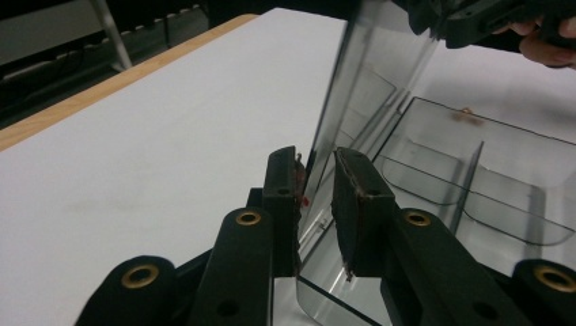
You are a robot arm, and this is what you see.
The estimated depth of the surface at 322,18 from the camera is 0.498 m.
Going straight from the surface at 364,307 to the surface at 367,231 covers 0.118 m.
The camera's distance to the surface at 171,93 is greater than its distance to the surface at 56,299 by 0.163 m.
As far as I can tell, the surface at 215,203 is 0.225 m from the camera.
Between the surface at 215,203 and the surface at 171,93, the distance is 0.178 m.
Of the surface at 552,155 and the surface at 367,231, the one nearer the lens is the surface at 367,231.
The depth of the surface at 364,307 is 0.168 m.
As the crow flies, the surface at 552,155 to the surface at 322,18 is 0.398 m.
